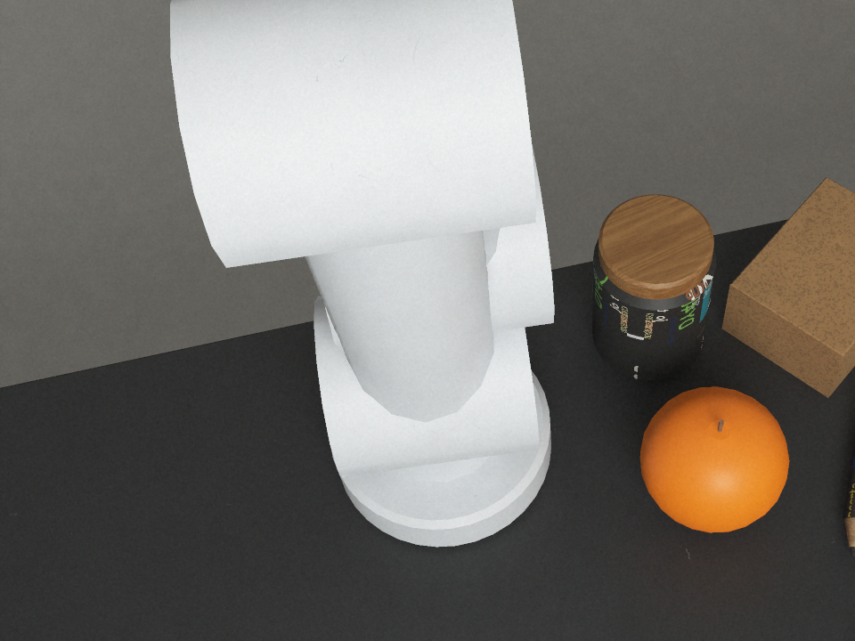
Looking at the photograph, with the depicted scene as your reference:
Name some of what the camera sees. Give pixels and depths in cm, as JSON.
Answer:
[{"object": "box", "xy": [802, 292], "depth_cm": 75.6}]

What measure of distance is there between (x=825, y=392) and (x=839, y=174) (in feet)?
3.409

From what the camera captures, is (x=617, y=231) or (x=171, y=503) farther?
(x=171, y=503)

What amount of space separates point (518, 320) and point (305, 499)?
21.8 cm

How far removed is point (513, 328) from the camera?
657mm

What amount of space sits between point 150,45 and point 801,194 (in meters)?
0.987

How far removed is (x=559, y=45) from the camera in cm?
190.2

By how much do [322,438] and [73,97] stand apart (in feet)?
4.279

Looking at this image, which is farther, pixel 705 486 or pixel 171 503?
pixel 171 503

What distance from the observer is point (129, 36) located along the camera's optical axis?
200.0 centimetres

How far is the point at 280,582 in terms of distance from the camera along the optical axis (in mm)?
754

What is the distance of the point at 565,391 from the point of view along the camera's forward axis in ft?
2.620

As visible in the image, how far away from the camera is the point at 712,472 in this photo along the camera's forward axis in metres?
0.688

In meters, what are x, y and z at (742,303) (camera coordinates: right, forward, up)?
(0.186, 0.770, 0.010)

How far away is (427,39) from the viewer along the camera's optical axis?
0.399 meters

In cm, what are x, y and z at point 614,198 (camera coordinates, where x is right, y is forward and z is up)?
(25.3, 175.4, 16.4)

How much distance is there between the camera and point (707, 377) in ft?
2.603

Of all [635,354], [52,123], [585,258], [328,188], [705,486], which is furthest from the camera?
[52,123]
